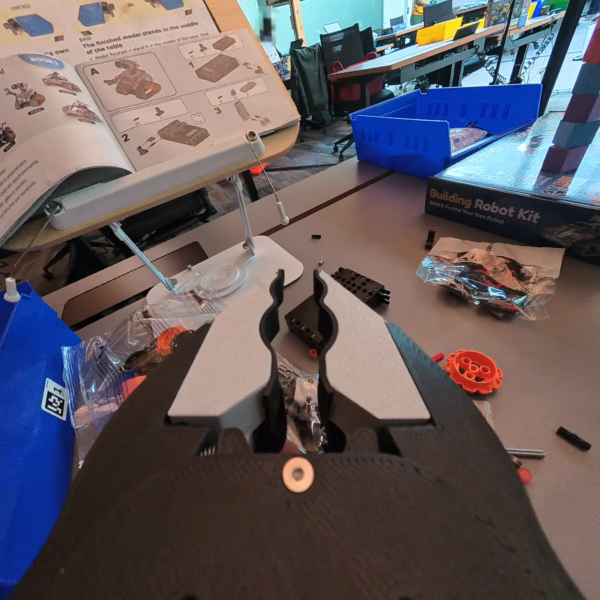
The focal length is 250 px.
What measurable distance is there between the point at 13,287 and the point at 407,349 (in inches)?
12.29

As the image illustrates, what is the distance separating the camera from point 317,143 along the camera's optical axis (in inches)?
138.98

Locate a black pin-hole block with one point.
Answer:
(360, 287)

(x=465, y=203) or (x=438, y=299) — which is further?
(x=465, y=203)

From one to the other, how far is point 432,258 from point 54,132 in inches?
15.55

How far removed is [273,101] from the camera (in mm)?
284

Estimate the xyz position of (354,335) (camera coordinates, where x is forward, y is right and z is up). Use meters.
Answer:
(0.089, 0.019, -0.013)

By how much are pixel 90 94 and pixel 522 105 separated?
2.199 feet

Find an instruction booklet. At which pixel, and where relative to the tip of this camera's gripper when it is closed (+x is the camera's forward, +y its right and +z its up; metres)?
(130, 97), offset (0.097, -0.168, 0.184)

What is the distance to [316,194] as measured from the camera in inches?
22.00

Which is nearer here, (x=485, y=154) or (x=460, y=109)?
(x=485, y=154)

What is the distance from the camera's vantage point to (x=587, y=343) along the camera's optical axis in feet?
0.711

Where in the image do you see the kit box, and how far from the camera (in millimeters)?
(506, 201), 308 millimeters

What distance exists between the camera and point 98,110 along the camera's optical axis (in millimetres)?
239

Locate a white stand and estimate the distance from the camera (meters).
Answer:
[269,259], 0.407 meters

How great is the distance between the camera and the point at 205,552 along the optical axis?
4.0cm

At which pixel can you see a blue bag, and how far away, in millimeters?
(29, 389), 230 millimeters

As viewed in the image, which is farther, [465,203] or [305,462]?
[465,203]

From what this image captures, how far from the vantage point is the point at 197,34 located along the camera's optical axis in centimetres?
27.7

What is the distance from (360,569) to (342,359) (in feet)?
0.153

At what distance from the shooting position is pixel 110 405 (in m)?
0.255

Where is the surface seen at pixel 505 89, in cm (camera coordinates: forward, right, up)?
(47.7, 39.0, 40.0)
